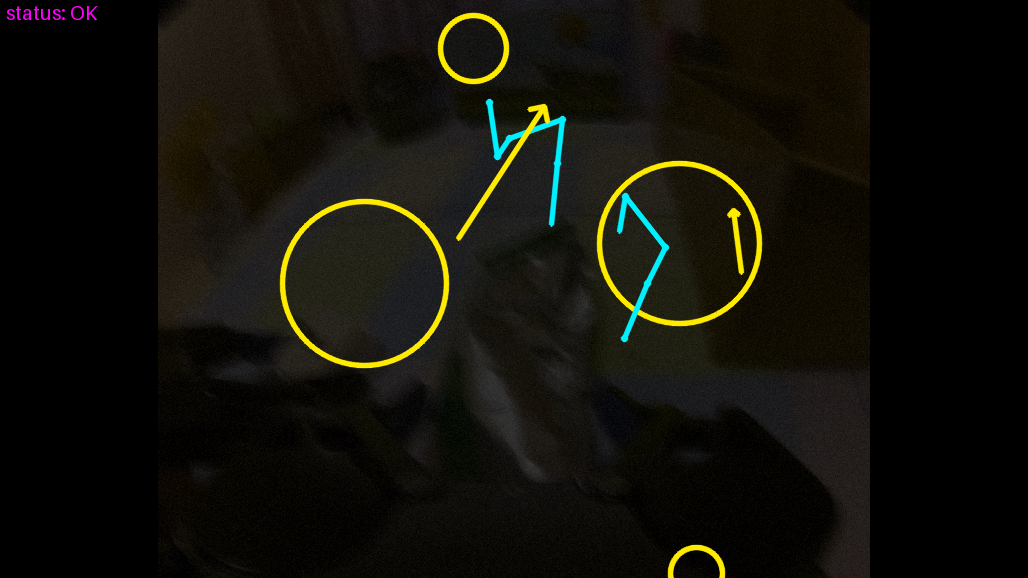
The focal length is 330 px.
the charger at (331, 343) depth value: 181 mm.
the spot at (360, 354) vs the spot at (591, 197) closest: The spot at (360, 354).
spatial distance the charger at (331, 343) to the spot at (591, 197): 262 mm.
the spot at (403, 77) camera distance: 440 mm.
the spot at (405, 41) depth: 1080 mm.
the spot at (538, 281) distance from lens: 144 mm.
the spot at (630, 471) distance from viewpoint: 61 mm.
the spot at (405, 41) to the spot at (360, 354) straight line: 1560 mm.
